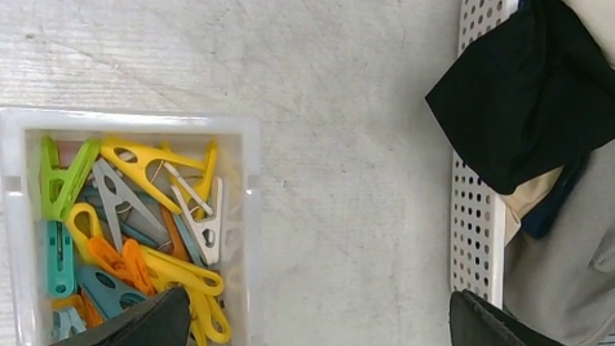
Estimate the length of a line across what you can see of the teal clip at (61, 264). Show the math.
Physical span ≈ 4.1 cm
Endpoints: (61, 222), (61, 297)
Span in pixels = 297 - 222 = 75 px
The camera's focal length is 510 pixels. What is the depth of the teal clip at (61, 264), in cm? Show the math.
Distance from the camera = focal length × physical span / span in pixels = 510 × 4.1 / 75 = 27.9 cm
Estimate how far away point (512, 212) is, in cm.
32.9
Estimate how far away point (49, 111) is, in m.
0.229
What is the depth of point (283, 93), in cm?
34.9
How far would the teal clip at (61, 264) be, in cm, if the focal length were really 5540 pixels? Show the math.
Distance from the camera = focal length × physical span / span in pixels = 5540 × 4.1 / 75 = 302.9 cm
